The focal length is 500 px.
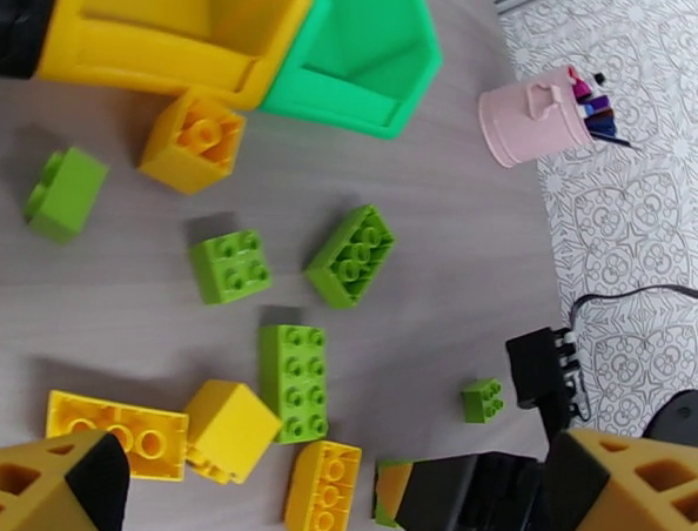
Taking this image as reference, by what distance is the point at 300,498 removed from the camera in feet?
0.826

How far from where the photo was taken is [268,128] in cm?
30.3

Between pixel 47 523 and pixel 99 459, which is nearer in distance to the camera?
pixel 47 523

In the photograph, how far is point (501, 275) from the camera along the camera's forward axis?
0.522 m

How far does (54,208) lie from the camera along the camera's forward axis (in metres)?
0.165

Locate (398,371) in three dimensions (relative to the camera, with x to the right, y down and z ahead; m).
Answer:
(0.038, 0.079, 0.362)

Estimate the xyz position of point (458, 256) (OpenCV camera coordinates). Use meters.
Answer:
(0.103, -0.008, 0.457)

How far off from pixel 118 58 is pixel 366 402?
26.0 centimetres

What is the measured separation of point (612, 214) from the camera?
0.622 meters

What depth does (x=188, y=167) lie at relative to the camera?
218 millimetres

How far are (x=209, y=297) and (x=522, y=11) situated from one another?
0.703 metres

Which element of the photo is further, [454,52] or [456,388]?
[454,52]

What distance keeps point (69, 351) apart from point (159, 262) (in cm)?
6.6

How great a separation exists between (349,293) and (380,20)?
0.195 m

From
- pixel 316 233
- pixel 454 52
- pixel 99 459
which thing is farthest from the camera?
pixel 454 52

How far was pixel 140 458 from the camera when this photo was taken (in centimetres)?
18.4

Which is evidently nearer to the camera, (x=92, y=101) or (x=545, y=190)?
(x=92, y=101)

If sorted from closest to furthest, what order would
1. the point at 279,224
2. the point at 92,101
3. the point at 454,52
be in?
1. the point at 92,101
2. the point at 279,224
3. the point at 454,52

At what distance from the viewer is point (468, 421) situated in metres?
0.421

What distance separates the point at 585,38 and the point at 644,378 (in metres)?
0.506

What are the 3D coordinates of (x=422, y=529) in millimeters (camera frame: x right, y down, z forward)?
(42, 146, 241)

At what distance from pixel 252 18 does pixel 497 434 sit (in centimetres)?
43.5

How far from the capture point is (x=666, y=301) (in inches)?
22.57
